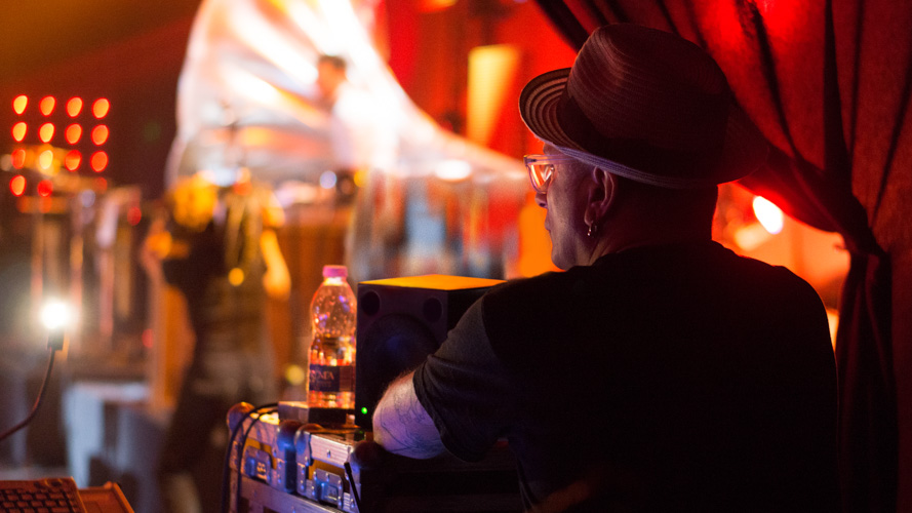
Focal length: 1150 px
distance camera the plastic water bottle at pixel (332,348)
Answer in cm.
That's 176.6 cm.
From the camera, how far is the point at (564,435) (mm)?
1111 mm, roughly.
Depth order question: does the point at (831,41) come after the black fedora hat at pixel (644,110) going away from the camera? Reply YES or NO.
YES
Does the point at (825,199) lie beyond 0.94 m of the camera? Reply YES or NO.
YES
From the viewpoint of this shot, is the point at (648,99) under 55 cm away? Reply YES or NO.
NO
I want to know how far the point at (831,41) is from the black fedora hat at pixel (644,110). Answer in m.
Just about 0.667 m.
